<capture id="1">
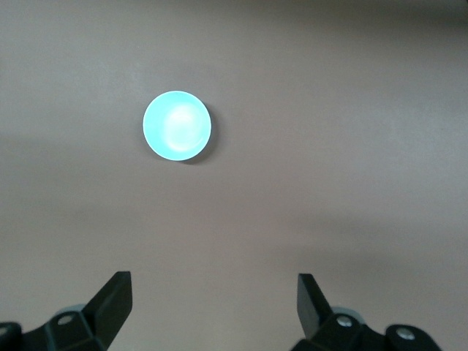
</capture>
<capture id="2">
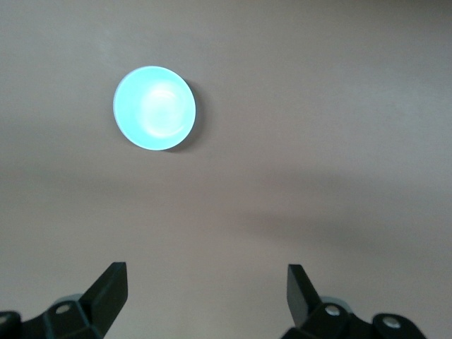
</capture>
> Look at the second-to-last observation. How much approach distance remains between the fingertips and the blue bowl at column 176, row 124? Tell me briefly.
384 millimetres or so.
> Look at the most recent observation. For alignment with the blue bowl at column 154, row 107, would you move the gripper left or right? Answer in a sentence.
It's left for the blue bowl at column 154, row 107.
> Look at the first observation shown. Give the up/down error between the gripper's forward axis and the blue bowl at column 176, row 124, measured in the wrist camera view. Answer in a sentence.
Offset is 114 millimetres up.
